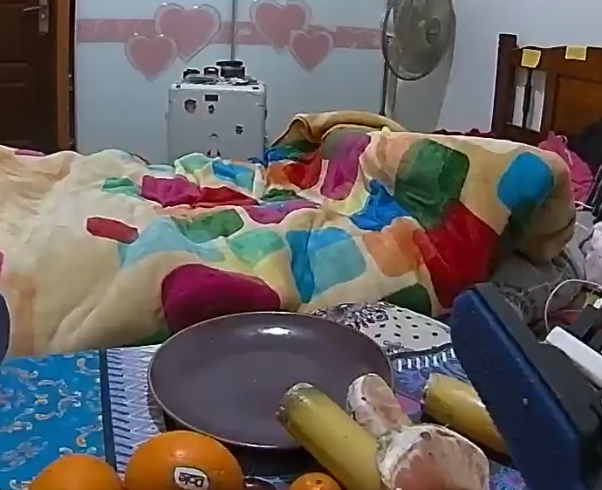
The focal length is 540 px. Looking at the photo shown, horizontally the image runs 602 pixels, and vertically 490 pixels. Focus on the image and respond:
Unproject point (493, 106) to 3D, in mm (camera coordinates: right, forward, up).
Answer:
(728, 1868, 482)

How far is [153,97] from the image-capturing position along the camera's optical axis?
83.73 inches

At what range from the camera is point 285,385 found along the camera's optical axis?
0.438 metres

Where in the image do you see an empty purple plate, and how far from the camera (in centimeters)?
[256,371], 45.5 centimeters

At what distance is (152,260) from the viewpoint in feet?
2.176

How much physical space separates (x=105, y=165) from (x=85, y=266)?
1.553 ft

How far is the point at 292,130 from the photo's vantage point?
1385 millimetres

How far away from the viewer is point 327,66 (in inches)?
92.12

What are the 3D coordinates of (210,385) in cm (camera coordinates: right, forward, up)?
(-7.1, 42.9, -11.7)

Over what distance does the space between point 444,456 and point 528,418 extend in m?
0.232

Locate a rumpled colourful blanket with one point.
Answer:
(195, 236)

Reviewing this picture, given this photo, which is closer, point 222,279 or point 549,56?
point 222,279

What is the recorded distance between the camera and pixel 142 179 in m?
1.112

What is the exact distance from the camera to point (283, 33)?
87.38 inches

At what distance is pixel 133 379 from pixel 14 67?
2.515 meters

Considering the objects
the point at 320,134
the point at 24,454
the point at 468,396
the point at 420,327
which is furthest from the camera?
the point at 320,134

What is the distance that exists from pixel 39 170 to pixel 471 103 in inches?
64.70

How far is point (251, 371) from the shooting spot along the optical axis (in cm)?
45.4

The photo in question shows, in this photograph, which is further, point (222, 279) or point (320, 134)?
point (320, 134)
